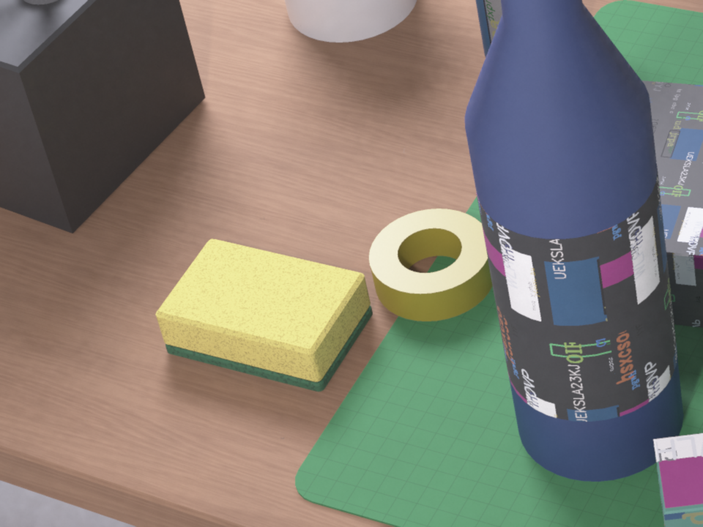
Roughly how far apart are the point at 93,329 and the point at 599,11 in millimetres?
337

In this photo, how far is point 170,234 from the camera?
125.8 centimetres

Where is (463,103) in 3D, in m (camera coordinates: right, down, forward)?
(0.060, -0.086, 1.295)

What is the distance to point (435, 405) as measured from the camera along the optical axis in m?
1.137

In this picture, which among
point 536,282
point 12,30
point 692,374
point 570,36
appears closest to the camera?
point 570,36

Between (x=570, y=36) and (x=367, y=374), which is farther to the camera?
(x=367, y=374)

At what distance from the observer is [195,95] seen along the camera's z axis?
1.324 metres

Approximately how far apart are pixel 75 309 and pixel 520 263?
30.8 cm

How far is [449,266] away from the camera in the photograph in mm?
1175

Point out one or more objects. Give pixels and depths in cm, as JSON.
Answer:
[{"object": "sponge", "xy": [265, 314], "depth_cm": 116.1}]

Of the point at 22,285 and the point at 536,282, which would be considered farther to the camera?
the point at 22,285

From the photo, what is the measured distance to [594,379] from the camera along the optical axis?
3.413 ft

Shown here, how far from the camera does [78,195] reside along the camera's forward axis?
4.144 ft

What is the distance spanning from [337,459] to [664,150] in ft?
0.718

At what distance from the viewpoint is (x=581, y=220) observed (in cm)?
97.8

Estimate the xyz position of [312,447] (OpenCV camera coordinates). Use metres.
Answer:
(-0.018, 0.086, 1.132)

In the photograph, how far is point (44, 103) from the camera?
121.8 cm

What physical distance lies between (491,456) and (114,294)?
23.4 cm
